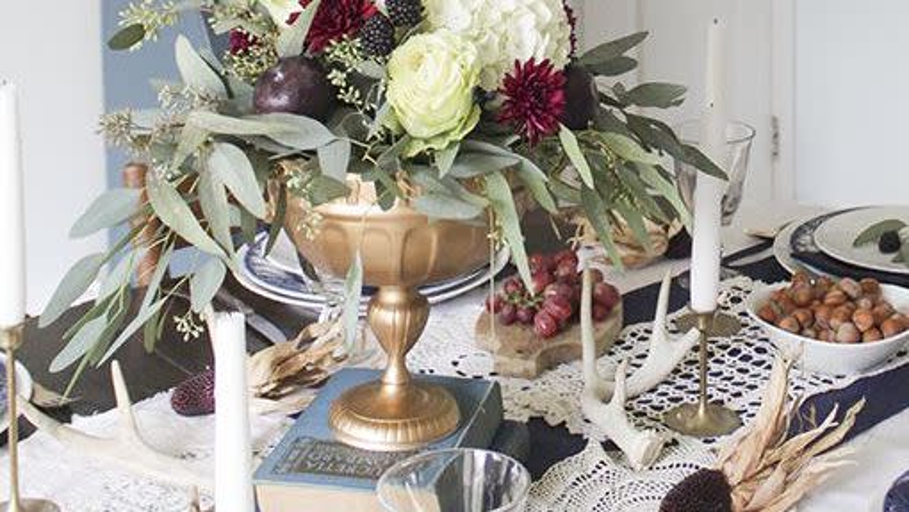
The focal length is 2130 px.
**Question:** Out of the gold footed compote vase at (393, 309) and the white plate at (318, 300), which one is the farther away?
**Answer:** It would be the white plate.

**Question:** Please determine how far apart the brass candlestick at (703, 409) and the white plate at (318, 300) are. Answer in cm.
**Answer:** ~44.4 cm

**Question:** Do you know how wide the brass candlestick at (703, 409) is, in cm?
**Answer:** Maybe 5.6 cm.

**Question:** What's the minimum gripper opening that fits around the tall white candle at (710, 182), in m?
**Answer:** 0.021 m

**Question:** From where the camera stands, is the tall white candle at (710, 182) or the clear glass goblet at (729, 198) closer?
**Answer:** The tall white candle, by the look of it.

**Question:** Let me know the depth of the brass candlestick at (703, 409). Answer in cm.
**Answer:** Close to 181.9 cm.

